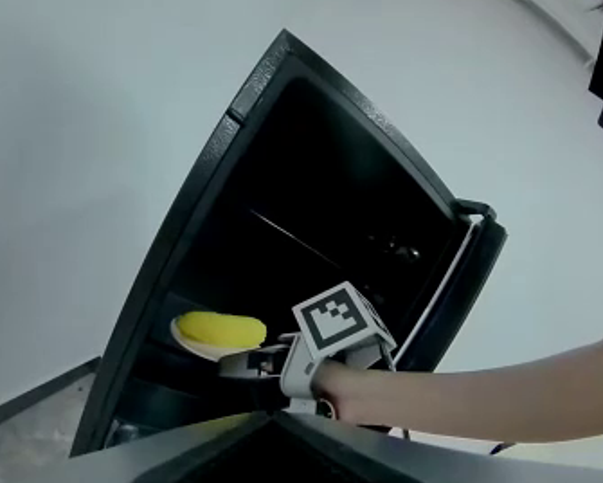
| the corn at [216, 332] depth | 36.3 cm |
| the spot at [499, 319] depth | 100.5 cm |
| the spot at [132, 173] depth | 62.2 cm |
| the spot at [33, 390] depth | 53.8 cm |
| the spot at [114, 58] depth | 42.7 cm |
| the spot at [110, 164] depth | 56.0 cm |
